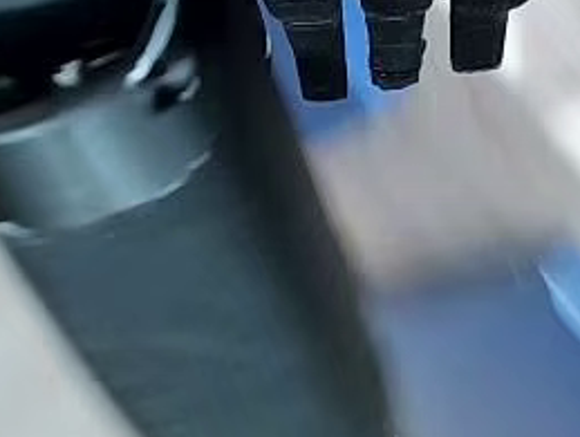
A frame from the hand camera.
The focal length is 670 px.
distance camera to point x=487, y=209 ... 30.4 cm
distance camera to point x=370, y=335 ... 8.8 cm
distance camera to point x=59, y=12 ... 5.8 cm
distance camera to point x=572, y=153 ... 25.7 cm
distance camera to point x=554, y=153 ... 26.2 cm
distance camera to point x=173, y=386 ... 7.5 cm
